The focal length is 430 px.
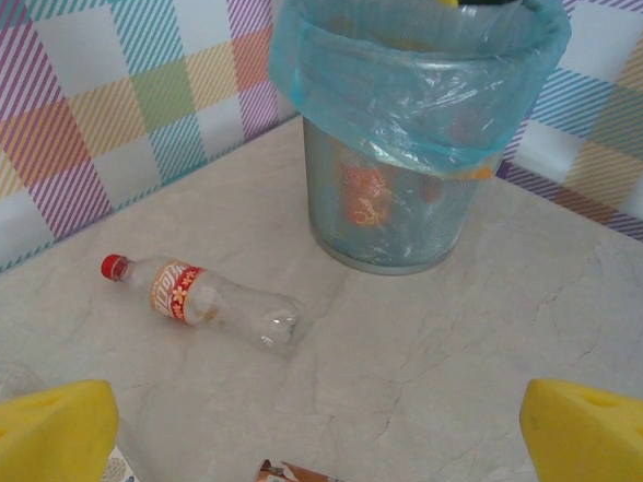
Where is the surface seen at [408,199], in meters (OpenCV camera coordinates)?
(0.088, -0.042, 0.435)

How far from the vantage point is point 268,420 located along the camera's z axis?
41.3cm

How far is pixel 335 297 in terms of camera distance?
520 mm

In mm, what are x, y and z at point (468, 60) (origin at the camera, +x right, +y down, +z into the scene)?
(111, -136, 324)

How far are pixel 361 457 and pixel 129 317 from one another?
298 mm

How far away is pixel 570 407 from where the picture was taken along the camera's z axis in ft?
0.255

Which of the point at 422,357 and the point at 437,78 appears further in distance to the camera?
the point at 422,357

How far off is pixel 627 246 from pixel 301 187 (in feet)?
1.549

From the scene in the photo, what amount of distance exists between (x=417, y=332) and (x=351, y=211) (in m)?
0.157

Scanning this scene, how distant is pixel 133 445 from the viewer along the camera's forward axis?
393 mm

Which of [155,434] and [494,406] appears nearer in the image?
[155,434]

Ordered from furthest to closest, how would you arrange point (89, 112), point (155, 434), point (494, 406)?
point (89, 112) > point (494, 406) > point (155, 434)

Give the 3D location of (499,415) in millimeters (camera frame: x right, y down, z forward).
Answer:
(175, 173, 423)

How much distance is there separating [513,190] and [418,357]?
1.176 ft

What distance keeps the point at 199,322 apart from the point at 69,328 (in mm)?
151

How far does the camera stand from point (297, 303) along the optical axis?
45.2 cm

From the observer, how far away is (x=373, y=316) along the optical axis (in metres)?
0.503

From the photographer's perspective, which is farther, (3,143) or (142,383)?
(3,143)

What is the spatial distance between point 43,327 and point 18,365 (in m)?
0.048

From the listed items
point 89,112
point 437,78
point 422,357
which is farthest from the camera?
point 89,112

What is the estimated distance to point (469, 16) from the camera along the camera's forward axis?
0.501 metres

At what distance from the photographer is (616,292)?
53.9 centimetres

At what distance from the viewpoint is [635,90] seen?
578 millimetres
